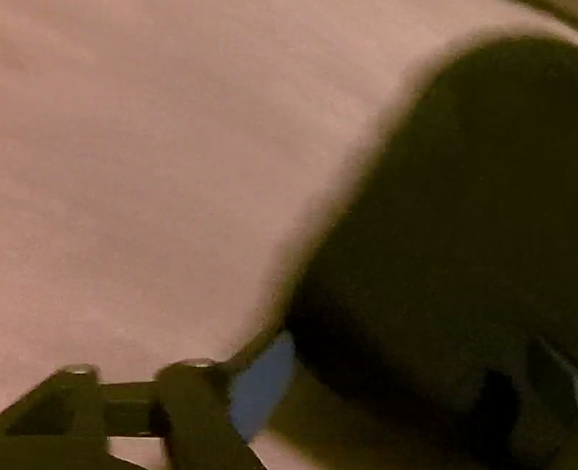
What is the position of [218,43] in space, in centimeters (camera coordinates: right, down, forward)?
(-4.9, -12.1, 33.6)

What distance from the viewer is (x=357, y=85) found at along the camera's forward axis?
1.069 feet

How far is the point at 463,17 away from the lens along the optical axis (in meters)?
0.401

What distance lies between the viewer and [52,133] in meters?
0.272

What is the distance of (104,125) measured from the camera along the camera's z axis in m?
0.280

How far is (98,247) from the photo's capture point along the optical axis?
9.16 inches

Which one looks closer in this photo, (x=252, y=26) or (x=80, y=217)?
(x=80, y=217)

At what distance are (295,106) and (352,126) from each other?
34 millimetres

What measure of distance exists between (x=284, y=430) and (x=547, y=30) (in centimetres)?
40.2

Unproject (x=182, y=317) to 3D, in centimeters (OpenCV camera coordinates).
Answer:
(-4.4, 3.3, 21.8)

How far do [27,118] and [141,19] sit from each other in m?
0.115

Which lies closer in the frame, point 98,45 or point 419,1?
point 98,45

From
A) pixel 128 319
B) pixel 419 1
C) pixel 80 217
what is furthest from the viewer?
pixel 419 1

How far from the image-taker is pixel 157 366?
0.203m

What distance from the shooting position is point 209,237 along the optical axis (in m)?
0.244

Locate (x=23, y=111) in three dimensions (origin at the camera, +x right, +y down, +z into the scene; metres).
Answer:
(-0.153, -0.065, 0.279)

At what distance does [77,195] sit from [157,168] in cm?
4.3

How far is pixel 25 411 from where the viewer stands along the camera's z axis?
87 millimetres

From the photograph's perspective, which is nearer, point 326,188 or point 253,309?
point 253,309

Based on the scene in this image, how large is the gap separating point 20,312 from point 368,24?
29.9cm

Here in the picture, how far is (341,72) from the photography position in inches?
13.06

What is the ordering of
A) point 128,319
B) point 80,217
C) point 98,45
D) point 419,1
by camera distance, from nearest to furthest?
point 128,319 < point 80,217 < point 98,45 < point 419,1

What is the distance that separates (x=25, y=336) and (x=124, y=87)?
0.517 feet
